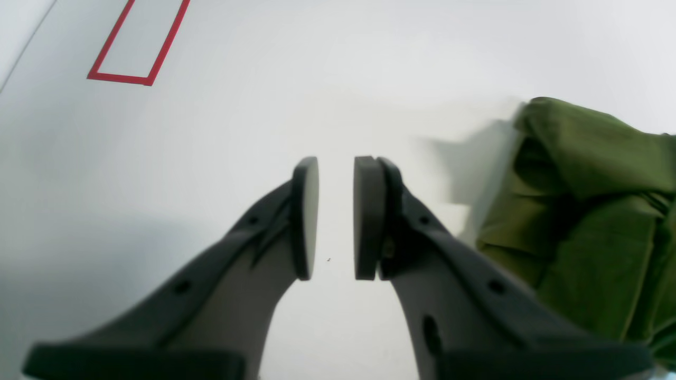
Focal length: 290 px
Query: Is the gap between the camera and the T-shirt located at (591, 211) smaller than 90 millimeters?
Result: Nope.
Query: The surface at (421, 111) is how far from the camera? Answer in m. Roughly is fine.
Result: It's roughly 0.27 meters from the lens.
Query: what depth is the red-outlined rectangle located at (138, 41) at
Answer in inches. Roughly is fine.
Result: 13 inches from the camera.
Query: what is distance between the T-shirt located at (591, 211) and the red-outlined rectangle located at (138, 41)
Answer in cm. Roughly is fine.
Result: Straight line: 48 centimeters.
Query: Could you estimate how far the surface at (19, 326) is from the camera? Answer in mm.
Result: It's about 229 millimeters away.
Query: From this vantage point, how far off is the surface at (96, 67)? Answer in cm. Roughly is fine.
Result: 32 centimeters or so.
